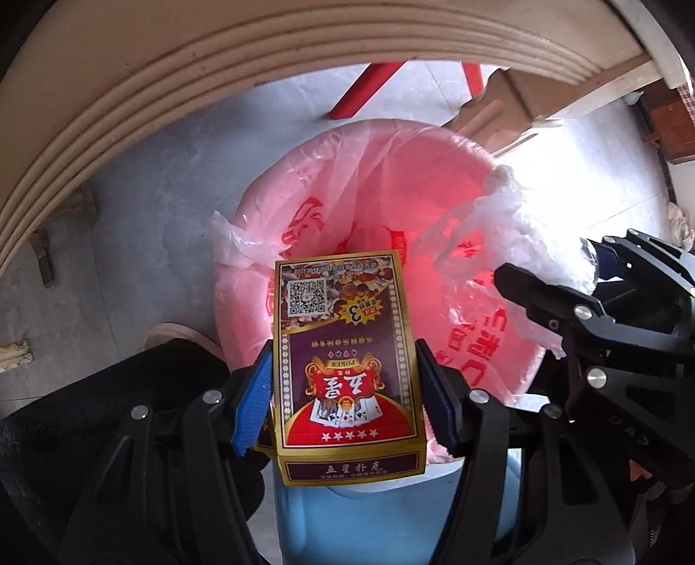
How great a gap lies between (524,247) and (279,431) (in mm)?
127

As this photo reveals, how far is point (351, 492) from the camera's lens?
23.8cm

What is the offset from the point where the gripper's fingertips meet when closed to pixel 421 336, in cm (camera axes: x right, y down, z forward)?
(8.9, 3.3, 18.0)

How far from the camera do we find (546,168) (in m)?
0.479

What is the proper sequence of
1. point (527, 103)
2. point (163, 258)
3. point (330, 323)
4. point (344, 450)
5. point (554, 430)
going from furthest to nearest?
point (163, 258), point (527, 103), point (330, 323), point (344, 450), point (554, 430)

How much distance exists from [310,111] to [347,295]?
42.8 centimetres

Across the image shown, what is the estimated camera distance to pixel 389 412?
92mm

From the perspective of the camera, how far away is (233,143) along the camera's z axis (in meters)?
0.388

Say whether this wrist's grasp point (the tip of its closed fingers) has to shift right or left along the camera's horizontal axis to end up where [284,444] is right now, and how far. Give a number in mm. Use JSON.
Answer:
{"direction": "left", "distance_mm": 24}

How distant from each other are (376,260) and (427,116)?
1.524ft

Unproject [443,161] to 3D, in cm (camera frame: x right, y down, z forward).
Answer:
(7.2, -9.0, 17.9)

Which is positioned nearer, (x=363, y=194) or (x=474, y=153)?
(x=474, y=153)

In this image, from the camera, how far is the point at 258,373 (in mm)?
88

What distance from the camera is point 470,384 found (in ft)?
0.704

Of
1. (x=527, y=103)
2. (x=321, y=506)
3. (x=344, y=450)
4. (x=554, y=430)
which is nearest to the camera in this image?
(x=554, y=430)

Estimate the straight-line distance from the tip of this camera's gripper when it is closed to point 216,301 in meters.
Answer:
0.079

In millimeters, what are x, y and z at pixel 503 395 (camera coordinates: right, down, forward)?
(128, 95, 178)

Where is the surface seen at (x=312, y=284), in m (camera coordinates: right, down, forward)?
(-0.015, 0.002, 0.115)

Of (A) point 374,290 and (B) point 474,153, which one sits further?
(B) point 474,153

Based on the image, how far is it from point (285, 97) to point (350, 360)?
48.5cm

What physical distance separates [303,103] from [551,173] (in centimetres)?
59.3

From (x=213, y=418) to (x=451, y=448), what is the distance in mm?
70

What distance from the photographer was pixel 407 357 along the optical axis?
0.333ft

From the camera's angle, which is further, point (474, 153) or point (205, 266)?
point (205, 266)

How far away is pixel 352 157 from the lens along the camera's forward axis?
0.163 m

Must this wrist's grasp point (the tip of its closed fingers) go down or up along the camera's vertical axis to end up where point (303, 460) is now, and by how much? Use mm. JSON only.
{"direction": "down", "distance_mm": 34}

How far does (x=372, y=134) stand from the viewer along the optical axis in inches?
5.95
